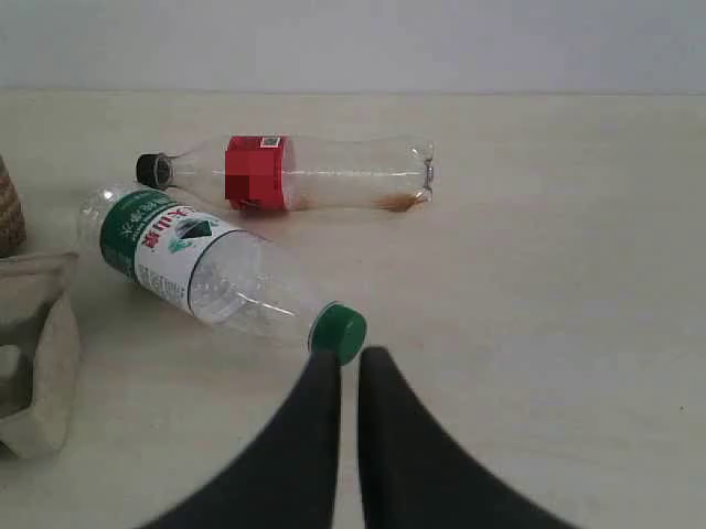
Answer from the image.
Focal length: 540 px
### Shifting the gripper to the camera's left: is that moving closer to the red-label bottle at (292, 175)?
Yes.

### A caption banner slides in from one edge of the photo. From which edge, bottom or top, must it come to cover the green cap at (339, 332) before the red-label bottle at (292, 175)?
Bottom.

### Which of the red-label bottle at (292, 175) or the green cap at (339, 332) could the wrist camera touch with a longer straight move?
The red-label bottle.

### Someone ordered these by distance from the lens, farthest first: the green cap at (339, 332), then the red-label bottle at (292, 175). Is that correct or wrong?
Wrong.

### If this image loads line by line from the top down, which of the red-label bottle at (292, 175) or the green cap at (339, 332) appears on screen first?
The red-label bottle.

